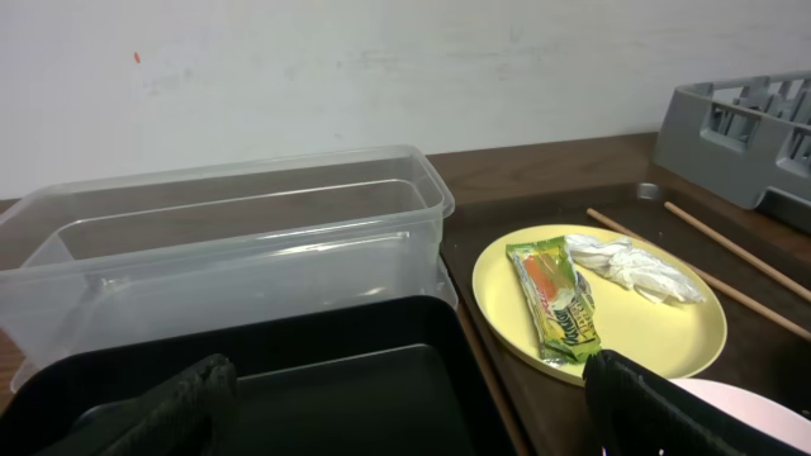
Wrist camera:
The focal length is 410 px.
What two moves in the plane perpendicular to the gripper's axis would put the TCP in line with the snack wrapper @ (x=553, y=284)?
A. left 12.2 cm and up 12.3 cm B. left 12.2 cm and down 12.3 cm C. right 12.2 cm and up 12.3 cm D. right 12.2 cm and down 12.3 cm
D. right 12.2 cm and down 12.3 cm
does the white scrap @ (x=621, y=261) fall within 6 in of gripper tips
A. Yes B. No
B. No
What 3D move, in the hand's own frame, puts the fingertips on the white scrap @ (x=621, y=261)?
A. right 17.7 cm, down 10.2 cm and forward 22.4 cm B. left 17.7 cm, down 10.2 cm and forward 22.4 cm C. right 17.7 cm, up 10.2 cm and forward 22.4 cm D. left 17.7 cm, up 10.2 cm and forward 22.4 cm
A. right 17.7 cm, down 10.2 cm and forward 22.4 cm
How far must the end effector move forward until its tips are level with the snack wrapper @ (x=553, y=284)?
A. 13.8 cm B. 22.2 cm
B. 22.2 cm
